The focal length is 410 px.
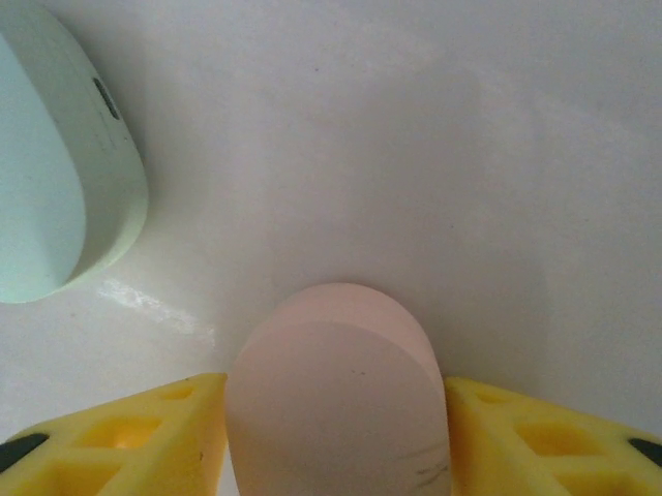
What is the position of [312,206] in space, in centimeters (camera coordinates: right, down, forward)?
(-0.3, -0.8, 8.2)

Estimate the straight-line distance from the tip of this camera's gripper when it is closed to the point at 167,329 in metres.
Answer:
0.043

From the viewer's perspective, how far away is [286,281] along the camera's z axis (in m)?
0.088

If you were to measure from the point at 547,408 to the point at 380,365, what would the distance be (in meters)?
0.033

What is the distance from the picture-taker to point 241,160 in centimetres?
8.2

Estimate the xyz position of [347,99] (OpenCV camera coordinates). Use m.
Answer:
(0.004, -0.027, 0.076)

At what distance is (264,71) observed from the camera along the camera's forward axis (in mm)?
77

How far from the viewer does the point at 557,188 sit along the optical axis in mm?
74

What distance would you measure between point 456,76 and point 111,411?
85 millimetres

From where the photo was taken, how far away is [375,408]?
6.8 centimetres

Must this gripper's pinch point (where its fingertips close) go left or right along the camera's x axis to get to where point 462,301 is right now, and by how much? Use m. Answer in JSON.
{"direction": "right", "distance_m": 0.026}

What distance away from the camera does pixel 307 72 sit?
75 mm

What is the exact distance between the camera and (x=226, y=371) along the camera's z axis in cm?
9.7

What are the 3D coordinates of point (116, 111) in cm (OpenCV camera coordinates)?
(-4.2, -2.7, 8.0)

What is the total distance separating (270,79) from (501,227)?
5.3 centimetres

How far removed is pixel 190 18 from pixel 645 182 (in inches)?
3.49

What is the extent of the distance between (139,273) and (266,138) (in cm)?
4.4

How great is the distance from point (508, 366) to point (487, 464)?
0.025 metres

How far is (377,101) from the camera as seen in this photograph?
0.246 ft

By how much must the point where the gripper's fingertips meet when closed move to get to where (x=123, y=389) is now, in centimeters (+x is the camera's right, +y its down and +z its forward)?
(-5.4, 0.3, 1.0)

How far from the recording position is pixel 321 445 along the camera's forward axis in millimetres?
71
